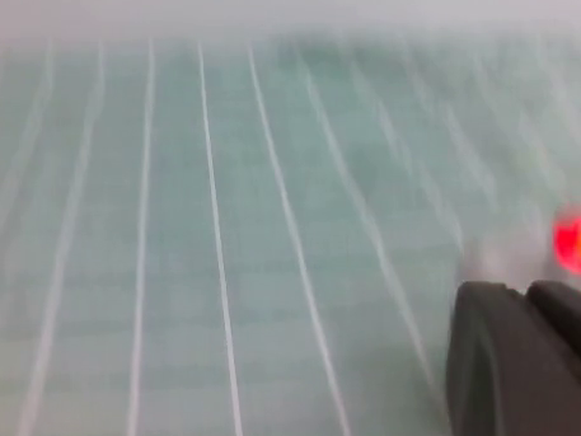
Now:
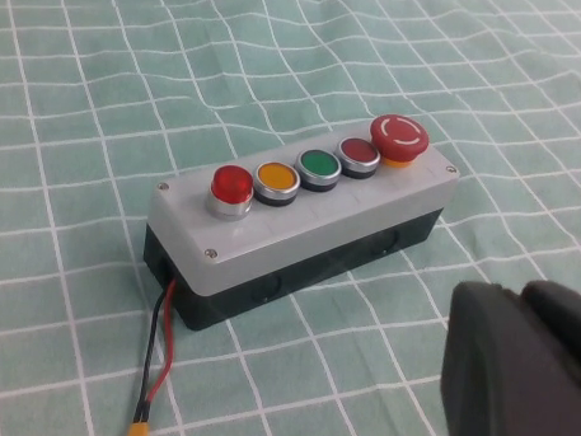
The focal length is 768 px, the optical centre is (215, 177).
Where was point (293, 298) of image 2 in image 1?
out of view
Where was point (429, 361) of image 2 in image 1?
out of view
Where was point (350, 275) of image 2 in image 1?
out of view
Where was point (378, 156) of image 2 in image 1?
out of view
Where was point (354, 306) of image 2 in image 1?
out of view
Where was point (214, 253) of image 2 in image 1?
hidden
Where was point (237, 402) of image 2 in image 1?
out of view
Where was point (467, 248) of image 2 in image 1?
out of view
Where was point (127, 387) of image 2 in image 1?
out of view
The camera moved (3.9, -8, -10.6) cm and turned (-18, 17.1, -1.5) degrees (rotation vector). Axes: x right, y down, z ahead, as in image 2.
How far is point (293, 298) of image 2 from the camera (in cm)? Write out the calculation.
In image 1: out of view, so can't triangulate
Depth by eye ~ 49.9 cm
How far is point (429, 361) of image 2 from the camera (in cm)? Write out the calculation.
In image 1: out of view, so can't triangulate
Depth by eye ~ 47.7 cm
